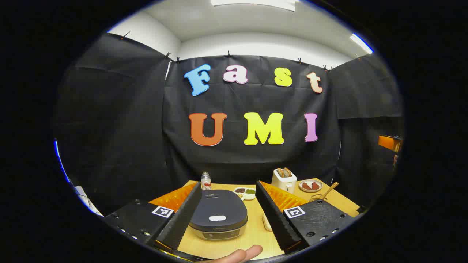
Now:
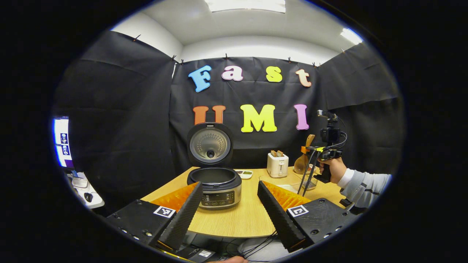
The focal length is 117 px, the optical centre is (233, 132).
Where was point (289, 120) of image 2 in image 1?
[297, 131]
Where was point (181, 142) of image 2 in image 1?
[176, 154]
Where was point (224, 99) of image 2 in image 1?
[225, 105]
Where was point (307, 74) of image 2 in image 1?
[318, 79]
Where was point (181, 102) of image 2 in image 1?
[176, 107]
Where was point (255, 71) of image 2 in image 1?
[261, 73]
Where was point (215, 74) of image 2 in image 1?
[216, 75]
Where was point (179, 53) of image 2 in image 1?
[175, 50]
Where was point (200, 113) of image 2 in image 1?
[197, 121]
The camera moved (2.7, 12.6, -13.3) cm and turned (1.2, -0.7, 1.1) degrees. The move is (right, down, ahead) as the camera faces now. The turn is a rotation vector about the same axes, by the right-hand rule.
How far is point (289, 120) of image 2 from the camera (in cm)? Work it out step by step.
Match in image 1: (297, 131)
Lens distortion: too large to triangulate
Depth by eye ≈ 99.0 cm
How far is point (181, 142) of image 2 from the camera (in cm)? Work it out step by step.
Match in image 1: (176, 154)
Lens distortion: too large to triangulate
Depth by eye ≈ 103.8 cm
